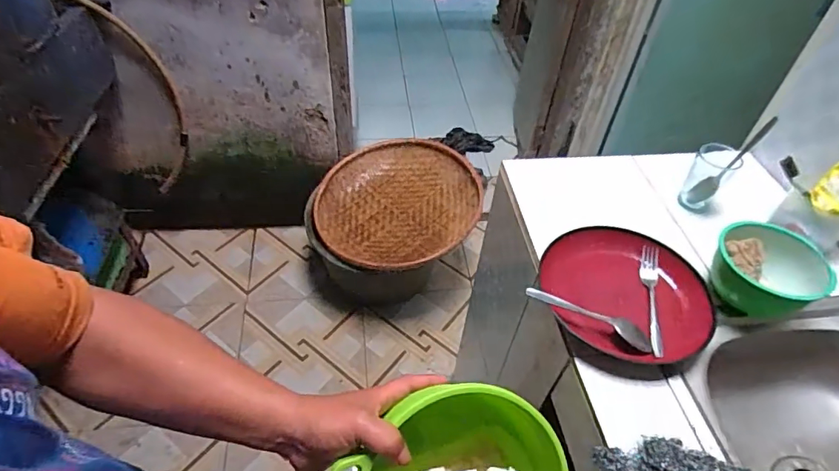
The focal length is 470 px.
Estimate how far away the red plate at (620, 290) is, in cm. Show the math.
Opposite edges: (543, 252), (712, 336)
True size ~ 26.0 cm
Size in the image = sqrt((712 - 543)**2 + (336 - 252)**2) = 189 px
Distance = focal length * true size / size in the image = 470 * 26.0 / 189 = 64.7 cm
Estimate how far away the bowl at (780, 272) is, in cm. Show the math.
Opposite edges: (709, 280), (838, 280)
True size ~ 17.8 cm
Size in the image = 838 - 709 = 129 px
Distance = focal length * true size / size in the image = 470 * 17.8 / 129 = 64.9 cm
